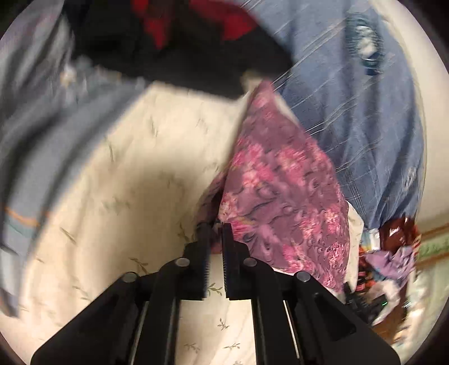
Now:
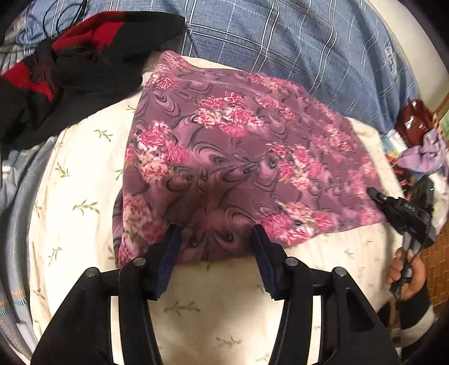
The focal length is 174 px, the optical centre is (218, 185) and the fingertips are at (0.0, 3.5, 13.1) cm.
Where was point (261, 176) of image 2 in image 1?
[294, 218]
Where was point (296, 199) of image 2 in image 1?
[300, 243]
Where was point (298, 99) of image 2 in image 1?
[327, 175]
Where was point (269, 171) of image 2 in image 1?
[299, 218]
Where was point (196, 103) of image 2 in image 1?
[280, 147]
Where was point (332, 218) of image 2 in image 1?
[313, 266]
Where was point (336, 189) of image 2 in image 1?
[319, 249]
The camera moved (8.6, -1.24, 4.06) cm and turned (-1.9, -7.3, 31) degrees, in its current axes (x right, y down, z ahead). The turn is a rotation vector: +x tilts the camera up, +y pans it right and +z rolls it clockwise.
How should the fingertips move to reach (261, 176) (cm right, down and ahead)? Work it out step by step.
In image 1: (294, 218)
Lens distortion: too large to triangulate
Depth by eye ≈ 15.0 cm
Right of the camera = (x - centre x) · depth / focal length = (261 - 218) · 15.0 / 174 = 3.7 cm
Down from the camera = (y - centre y) · depth / focal length = (176 - 185) · 15.0 / 174 = -0.8 cm
Offset = (right, down, depth) - fingertips = (3.7, -0.8, 15.0) - (0.0, 3.5, 13.1) = (3.7, -4.3, 1.9) cm
Between the fingers? no
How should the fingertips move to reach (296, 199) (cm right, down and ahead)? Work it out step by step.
In image 1: (300, 243)
Lens distortion: too large to triangulate
Depth by eye ≈ 15.5 cm
Right of the camera ≈ 7.5 cm
Down from the camera ≈ 1.4 cm
Offset = (right, down, depth) - fingertips = (7.5, 1.4, 15.5) - (0.0, 3.5, 13.1) = (7.5, -2.1, 2.4) cm
Between the fingers? no
